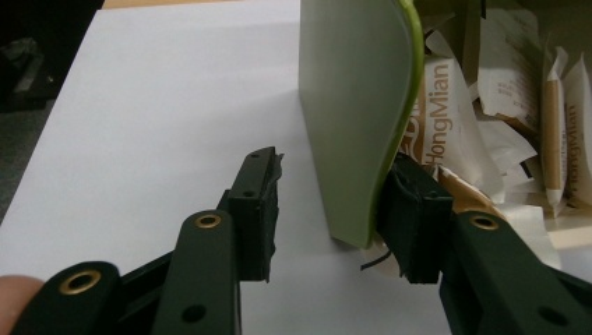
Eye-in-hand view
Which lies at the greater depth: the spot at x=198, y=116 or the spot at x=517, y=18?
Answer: The spot at x=198, y=116
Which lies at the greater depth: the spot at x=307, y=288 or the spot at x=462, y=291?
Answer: The spot at x=307, y=288
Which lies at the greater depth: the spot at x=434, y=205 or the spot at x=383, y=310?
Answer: The spot at x=383, y=310
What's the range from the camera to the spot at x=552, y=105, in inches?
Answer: Approximately 4.7 in
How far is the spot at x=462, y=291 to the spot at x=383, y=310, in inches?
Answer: Approximately 3.4 in
